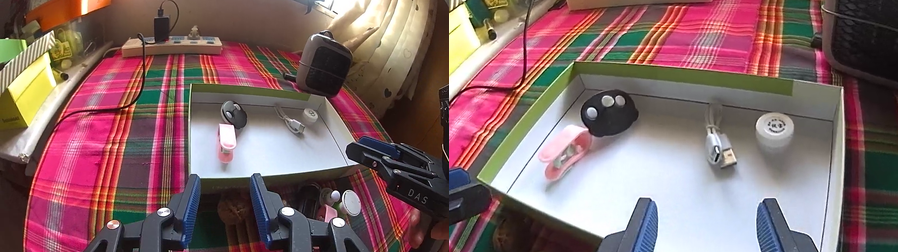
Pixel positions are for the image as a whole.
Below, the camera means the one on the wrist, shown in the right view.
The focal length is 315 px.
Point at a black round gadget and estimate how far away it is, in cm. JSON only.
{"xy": [608, 112], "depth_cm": 24.3}
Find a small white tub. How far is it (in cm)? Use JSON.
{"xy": [773, 130], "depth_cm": 21.0}
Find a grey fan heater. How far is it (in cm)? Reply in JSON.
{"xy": [890, 11], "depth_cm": 20.4}
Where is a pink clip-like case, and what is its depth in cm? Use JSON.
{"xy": [566, 151], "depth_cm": 22.7}
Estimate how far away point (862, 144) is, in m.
0.217
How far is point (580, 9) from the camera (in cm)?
47.3
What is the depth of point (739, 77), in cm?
23.3
